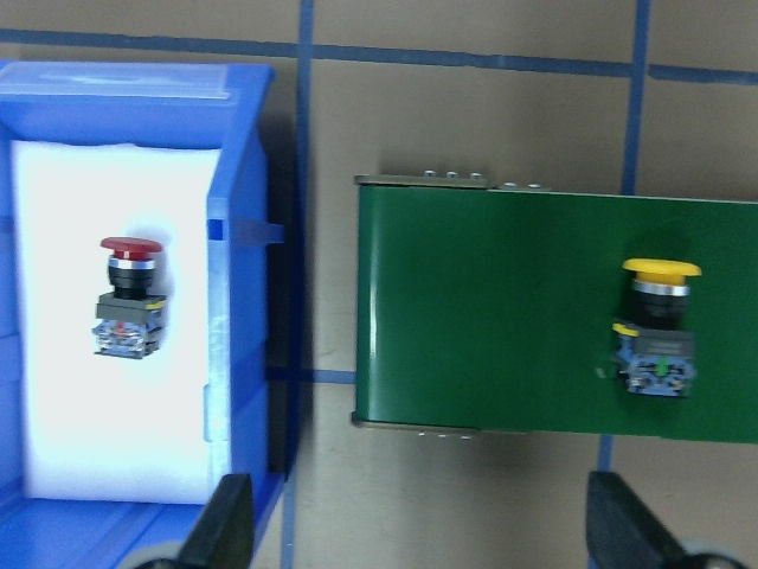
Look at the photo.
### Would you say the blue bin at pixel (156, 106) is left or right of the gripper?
Left

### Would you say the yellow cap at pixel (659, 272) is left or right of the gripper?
Right

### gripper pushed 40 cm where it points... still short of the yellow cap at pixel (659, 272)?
No

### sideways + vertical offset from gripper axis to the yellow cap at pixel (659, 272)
0.154 m right and 0.047 m up

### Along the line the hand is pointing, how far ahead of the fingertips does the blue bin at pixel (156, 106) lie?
Roughly 0.196 m

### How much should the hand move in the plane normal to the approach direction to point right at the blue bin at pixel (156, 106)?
0.153 m left and 0.148 m up

